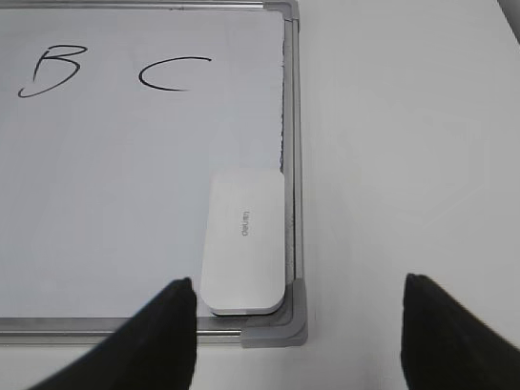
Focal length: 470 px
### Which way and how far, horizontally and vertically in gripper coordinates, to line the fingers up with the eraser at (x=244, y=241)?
Move 3.8 cm to the left and 9.7 cm down.

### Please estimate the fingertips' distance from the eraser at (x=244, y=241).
The eraser at (x=244, y=241) is 24.4 cm away.

